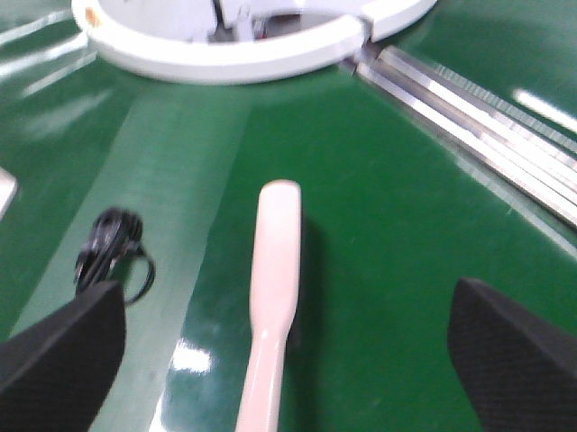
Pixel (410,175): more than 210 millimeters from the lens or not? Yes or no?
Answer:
yes
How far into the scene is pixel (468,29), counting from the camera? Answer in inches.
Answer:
approximately 25.7 inches
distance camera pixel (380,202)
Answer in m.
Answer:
approximately 0.456 meters
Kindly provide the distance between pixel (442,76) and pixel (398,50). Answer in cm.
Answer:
approximately 8.0 centimeters
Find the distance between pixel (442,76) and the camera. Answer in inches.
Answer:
approximately 23.0 inches
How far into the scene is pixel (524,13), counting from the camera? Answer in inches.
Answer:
approximately 26.4 inches
